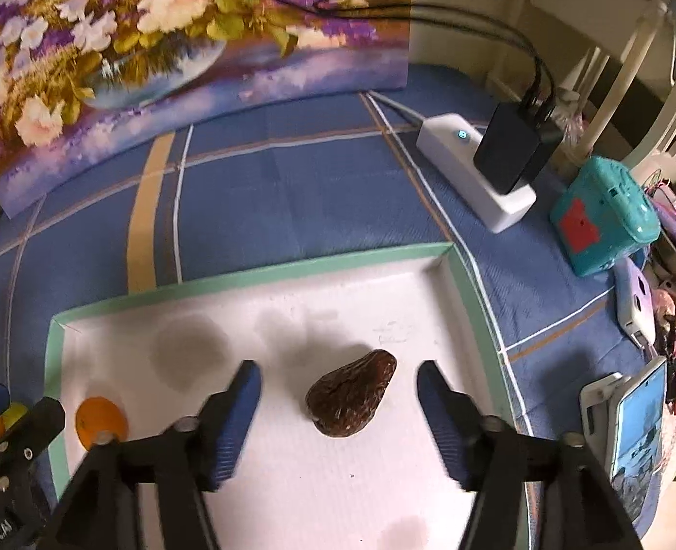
- Give the pixel coordinates of a dark brown avocado. Write "not visible" for anything that's not in the picture.
- (350, 395)
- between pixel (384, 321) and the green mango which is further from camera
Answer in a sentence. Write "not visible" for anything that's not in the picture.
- not visible
- Locate a white power strip with one point. Write "not visible" for anything that's not in the picture.
- (466, 172)
- Depth of the orange at (100, 422) from the viewer (centimetres)? Answer in a sentence. Write "not visible" for anything that's not in the picture.
- The orange at (100, 422) appears at a camera distance of 11.4 cm.
- Pixel (426, 432) is how far from pixel (286, 272) (centimetres)? Answer in a sentence.
- Between pixel (286, 272) and pixel (426, 432), the distance is 12.1 cm.
